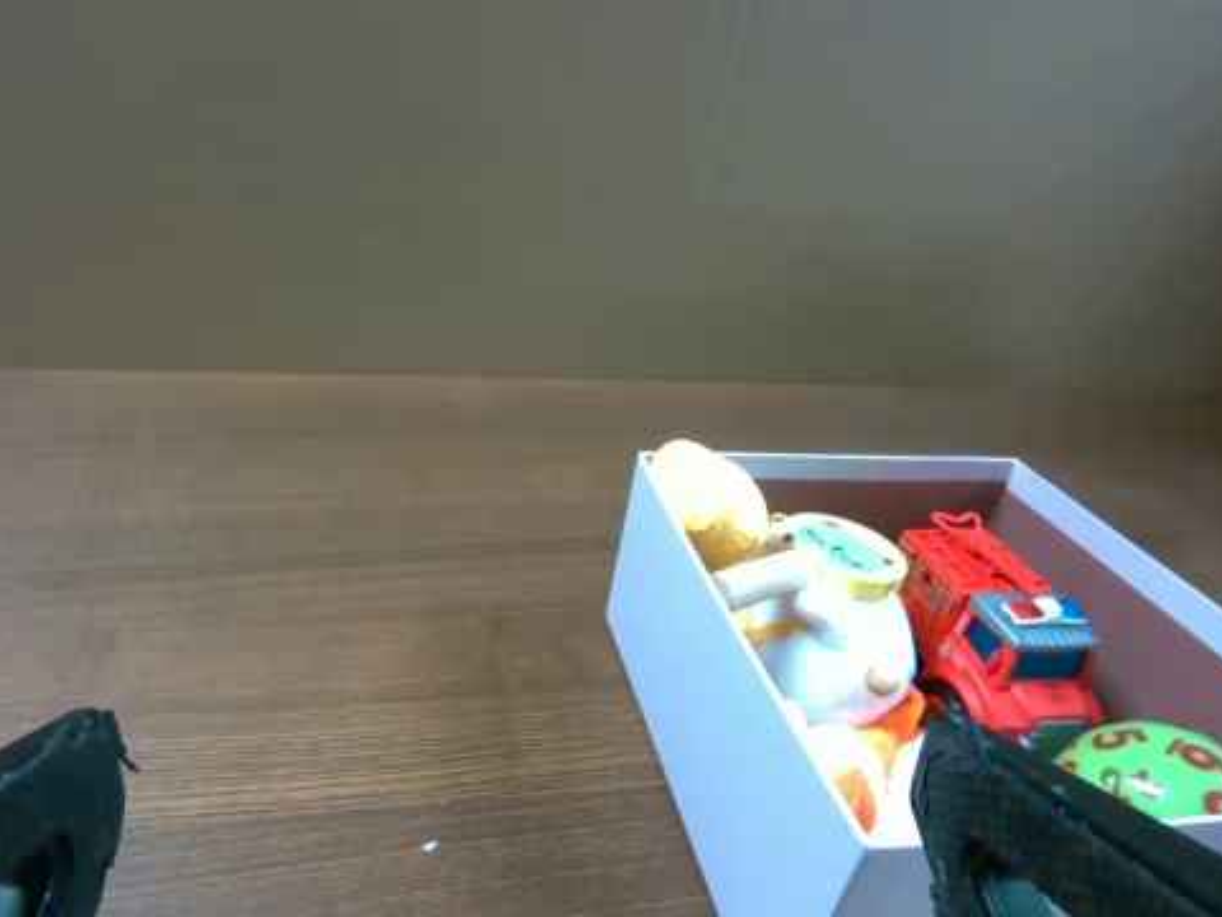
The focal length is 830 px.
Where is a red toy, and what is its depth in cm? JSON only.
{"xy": [1006, 638], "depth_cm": 30.8}
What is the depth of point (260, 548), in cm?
41.3
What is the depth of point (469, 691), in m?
0.343
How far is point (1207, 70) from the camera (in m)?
0.619
